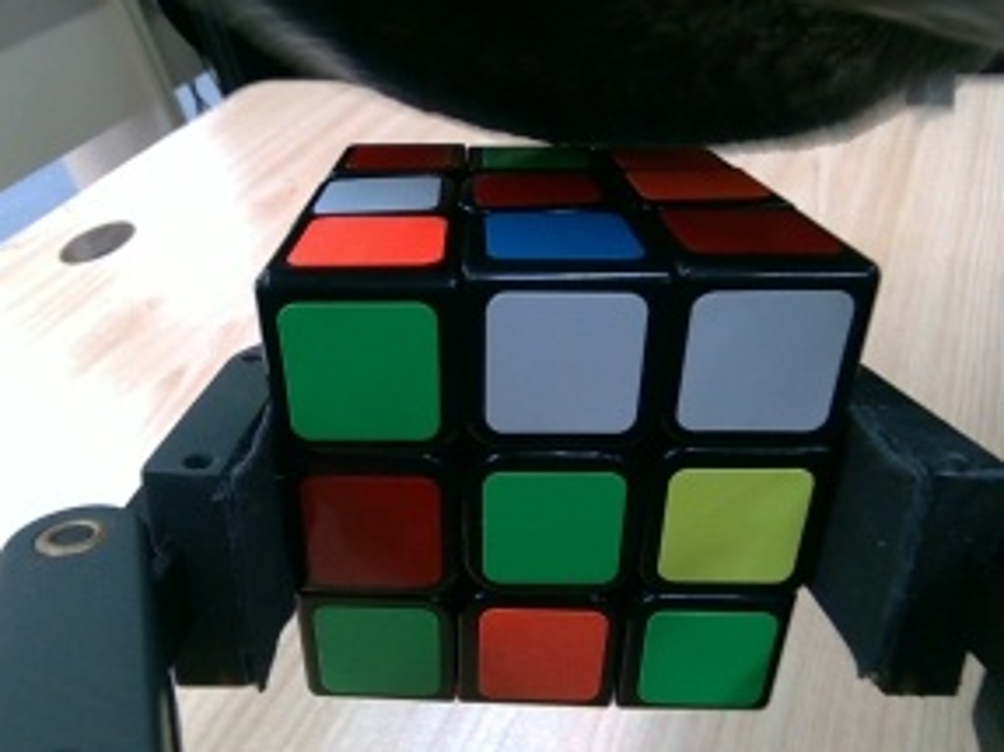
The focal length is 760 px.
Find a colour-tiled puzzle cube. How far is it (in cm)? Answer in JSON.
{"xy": [564, 466], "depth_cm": 8.3}
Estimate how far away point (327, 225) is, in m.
0.088
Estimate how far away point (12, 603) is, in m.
0.062
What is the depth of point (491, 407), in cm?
8.1
